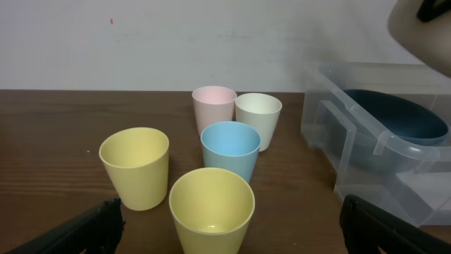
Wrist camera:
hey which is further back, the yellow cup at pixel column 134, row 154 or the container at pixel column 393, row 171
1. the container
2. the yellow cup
2.

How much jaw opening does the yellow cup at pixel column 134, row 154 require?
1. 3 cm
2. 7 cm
2.

